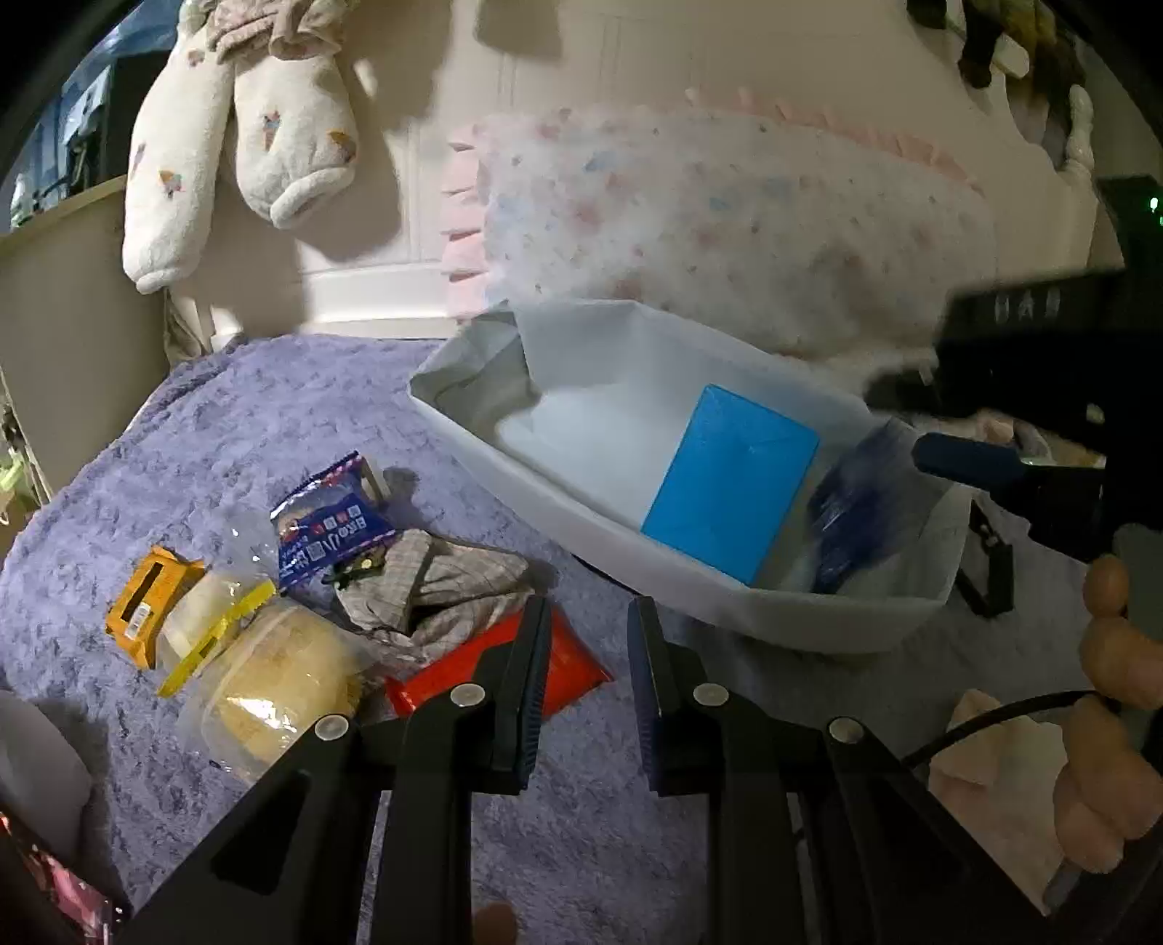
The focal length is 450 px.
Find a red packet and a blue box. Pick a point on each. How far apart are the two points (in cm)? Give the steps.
Red packet: at (575, 671), depth ≈ 21.2 cm
Blue box: at (736, 470), depth ≈ 19.5 cm
Difference in the image plane ≈ 12.4 cm
Depth difference = 21.2 − 19.5 = 1.7 cm
Total distance = √(difference in the image plane² + depth difference²) = √(12.4² + 1.7²) = 12.5 cm
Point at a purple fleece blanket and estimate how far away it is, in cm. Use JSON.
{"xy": [591, 858], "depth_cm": 14.9}
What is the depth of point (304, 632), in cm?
18.6
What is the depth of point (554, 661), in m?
0.214
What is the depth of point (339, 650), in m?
0.187
